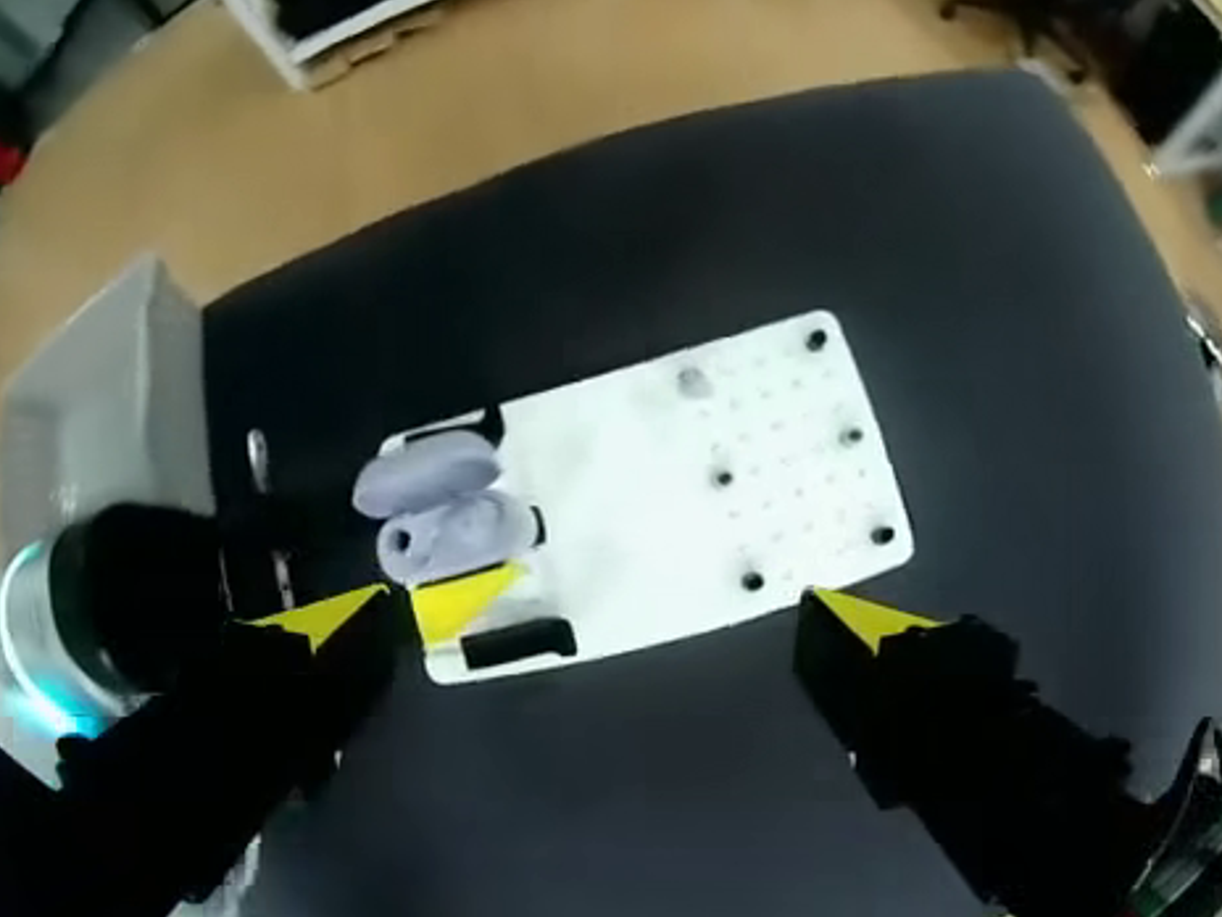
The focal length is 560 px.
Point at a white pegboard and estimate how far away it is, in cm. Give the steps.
Location: (712, 467)
Edge pixels: (603, 374), (681, 640)
Size in pixels = √((681 − 603)² + (640 − 374)²) = 277 px
Physical size ≈ 16.1 cm
Distance = focal length × physical size ÷ size in pixels = 560 × 16.1 ÷ 277 = 32.5 cm
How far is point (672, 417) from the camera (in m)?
0.322
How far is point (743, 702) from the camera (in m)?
0.283
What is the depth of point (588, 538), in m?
0.310
